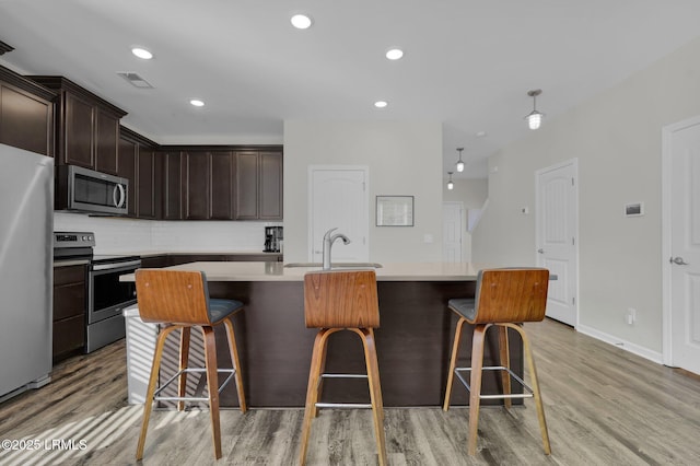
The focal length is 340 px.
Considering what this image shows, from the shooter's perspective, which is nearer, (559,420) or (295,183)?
(559,420)

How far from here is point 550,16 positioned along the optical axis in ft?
7.83

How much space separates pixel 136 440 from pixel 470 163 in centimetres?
688

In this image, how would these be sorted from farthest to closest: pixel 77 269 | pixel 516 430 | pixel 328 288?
pixel 77 269 → pixel 516 430 → pixel 328 288

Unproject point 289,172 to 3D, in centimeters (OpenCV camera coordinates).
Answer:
(-79, -79, 446)

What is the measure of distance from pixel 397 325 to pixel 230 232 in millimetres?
3926

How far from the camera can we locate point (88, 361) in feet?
10.0

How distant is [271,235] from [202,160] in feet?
4.84

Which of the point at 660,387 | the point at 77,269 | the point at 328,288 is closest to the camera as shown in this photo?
the point at 328,288

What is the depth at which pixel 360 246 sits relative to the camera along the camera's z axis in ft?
14.9

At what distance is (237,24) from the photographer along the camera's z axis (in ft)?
8.13

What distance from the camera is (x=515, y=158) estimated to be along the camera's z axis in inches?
215

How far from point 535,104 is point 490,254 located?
10.3ft

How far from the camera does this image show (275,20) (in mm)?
2438

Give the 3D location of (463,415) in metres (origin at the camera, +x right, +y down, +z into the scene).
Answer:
(0.69, 1.11, 2.09)

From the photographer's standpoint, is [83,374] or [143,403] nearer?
[143,403]

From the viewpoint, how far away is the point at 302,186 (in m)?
4.46

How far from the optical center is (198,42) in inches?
106

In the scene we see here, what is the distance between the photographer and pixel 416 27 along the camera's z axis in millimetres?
2525

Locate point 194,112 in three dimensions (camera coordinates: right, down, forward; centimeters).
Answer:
(-190, -147, 419)

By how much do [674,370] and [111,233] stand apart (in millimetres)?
6020

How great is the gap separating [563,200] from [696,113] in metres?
1.66

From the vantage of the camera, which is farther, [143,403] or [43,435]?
[143,403]
